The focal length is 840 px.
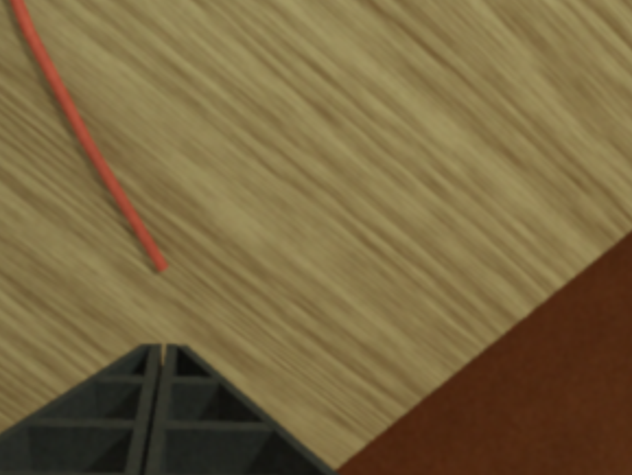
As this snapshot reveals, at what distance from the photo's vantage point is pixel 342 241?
1.409 feet

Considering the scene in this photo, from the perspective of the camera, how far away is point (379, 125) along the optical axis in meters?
0.404

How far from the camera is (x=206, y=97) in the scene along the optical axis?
15.44 inches

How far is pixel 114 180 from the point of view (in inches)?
15.86

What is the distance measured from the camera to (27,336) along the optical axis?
0.444 m

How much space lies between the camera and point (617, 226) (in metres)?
0.435

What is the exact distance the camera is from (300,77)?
1.283ft

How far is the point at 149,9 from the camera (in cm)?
37.3

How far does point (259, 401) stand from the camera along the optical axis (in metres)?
0.471
